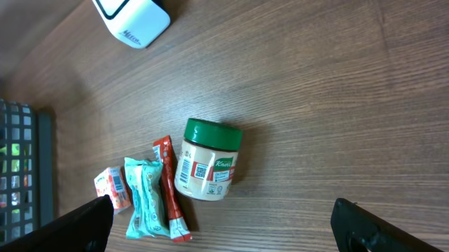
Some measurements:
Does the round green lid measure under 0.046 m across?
Yes
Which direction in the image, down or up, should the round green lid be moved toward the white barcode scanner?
Up
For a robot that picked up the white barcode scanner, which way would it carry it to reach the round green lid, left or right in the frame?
Right
